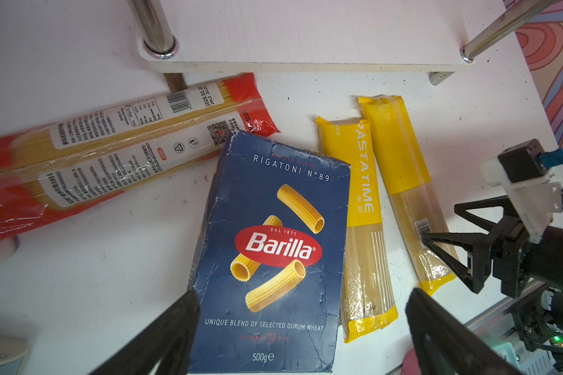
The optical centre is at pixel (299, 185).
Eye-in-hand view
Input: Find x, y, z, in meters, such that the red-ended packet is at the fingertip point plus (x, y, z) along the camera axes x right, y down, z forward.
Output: (-0.225, -0.053, 0.098)
